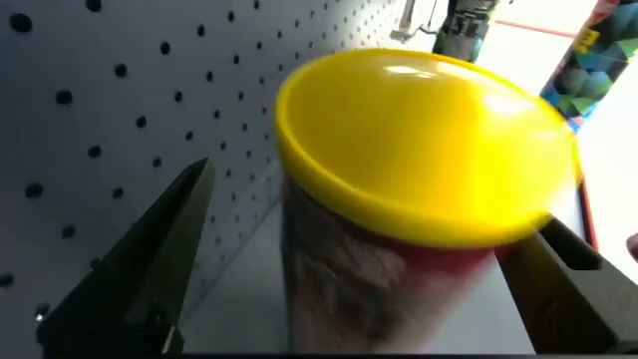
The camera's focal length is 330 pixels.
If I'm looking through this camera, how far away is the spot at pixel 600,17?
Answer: 0.334 m.
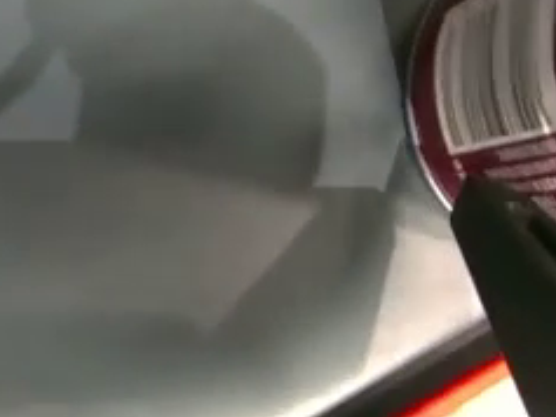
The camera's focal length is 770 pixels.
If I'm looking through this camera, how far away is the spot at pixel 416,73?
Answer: 0.153 m.
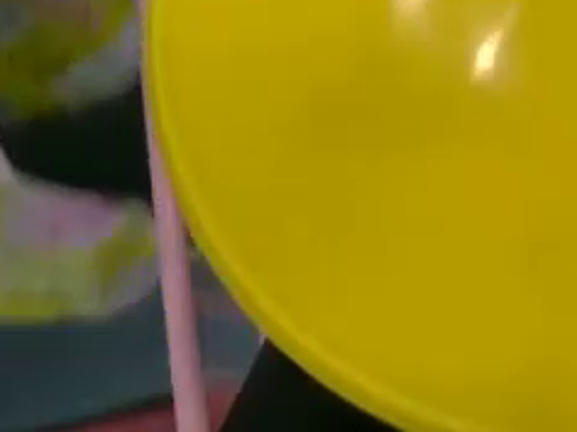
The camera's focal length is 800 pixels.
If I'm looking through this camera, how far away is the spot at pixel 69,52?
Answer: 0.400 m.
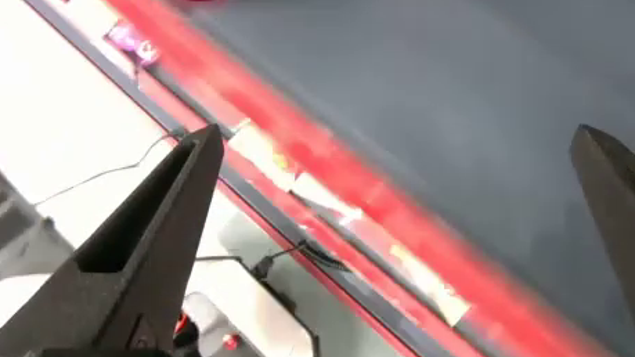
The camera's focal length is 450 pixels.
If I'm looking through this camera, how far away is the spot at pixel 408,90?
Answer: 0.272 m.
